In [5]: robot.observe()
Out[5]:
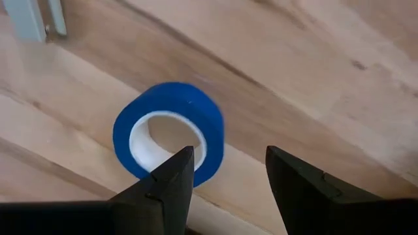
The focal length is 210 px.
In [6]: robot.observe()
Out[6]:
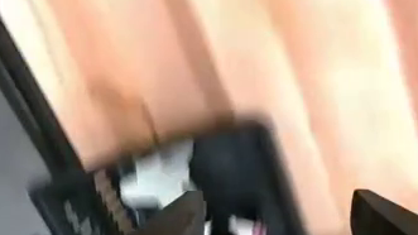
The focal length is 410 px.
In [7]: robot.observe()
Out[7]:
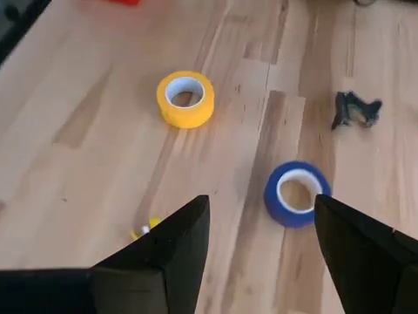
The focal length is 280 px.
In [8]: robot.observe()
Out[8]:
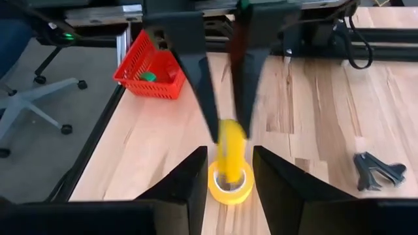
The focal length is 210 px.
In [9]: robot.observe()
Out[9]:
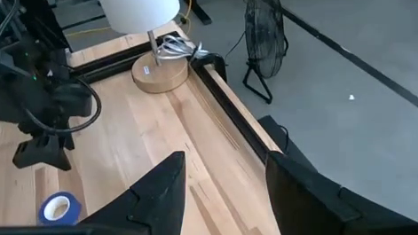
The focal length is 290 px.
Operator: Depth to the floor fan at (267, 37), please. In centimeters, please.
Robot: approximately 176.5 cm
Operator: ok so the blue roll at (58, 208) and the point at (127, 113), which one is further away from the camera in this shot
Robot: the point at (127, 113)
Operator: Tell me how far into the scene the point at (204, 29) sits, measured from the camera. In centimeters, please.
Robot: approximately 249.1 cm
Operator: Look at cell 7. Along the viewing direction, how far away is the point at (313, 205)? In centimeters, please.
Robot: approximately 26.8 cm
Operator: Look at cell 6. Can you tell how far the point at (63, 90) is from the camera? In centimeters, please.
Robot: approximately 23.0 cm
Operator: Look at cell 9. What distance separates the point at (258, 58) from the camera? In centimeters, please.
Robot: approximately 177.3 cm
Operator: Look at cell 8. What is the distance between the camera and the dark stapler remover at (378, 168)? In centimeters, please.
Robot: approximately 27.4 cm
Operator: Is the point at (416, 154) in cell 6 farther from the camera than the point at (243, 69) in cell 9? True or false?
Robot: false
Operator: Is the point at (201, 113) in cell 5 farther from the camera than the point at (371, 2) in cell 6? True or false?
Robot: false
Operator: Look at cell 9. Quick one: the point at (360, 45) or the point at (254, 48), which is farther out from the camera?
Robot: the point at (360, 45)
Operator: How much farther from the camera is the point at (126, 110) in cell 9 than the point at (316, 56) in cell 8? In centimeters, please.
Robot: 26.2 cm
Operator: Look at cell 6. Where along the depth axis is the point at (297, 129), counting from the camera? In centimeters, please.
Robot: approximately 21.8 cm
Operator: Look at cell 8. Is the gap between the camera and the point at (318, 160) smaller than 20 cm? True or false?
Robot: false
